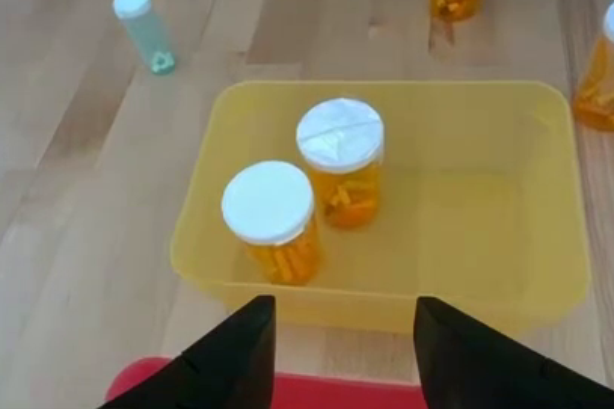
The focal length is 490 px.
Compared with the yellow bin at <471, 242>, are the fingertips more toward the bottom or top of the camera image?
The fingertips are nearer the bottom of the camera image than the yellow bin at <471, 242>.

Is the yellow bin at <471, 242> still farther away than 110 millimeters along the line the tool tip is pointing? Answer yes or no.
Yes.

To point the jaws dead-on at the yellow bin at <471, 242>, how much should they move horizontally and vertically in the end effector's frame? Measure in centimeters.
The gripper should go 9.0 centimeters right and 4.2 centimeters down.

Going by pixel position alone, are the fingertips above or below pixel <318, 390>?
In the photo, the fingertips are above pixel <318, 390>.

